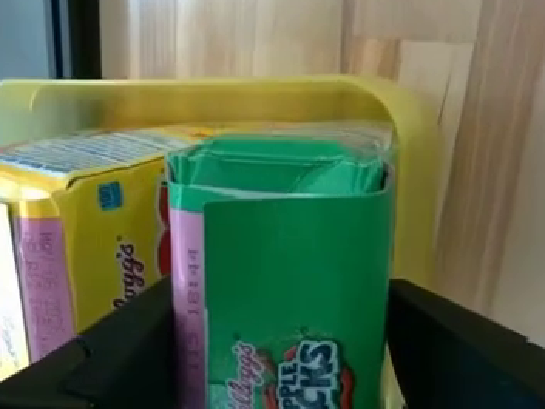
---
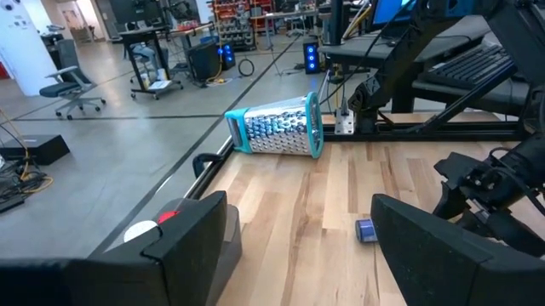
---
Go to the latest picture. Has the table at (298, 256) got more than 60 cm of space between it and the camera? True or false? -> False.
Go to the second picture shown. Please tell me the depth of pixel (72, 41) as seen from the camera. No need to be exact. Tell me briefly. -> 357 cm.
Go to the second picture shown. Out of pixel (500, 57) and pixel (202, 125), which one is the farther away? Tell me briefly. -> My answer is pixel (202, 125).
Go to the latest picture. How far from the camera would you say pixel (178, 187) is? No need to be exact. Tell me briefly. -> Approximately 216 cm.
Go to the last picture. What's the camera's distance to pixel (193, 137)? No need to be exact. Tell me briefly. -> 289 cm, roughly.
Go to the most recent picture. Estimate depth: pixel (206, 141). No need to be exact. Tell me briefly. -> Roughly 278 cm.
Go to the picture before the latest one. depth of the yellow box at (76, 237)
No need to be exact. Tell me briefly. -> Maybe 11 cm.
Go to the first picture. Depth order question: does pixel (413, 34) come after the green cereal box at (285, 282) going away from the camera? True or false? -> True.
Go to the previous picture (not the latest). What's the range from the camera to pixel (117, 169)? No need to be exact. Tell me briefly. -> It's roughly 12 cm from the lens.
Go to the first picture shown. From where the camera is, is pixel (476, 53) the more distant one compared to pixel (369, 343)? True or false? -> True.
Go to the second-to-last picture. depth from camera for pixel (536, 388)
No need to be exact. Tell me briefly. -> About 6 cm from the camera.
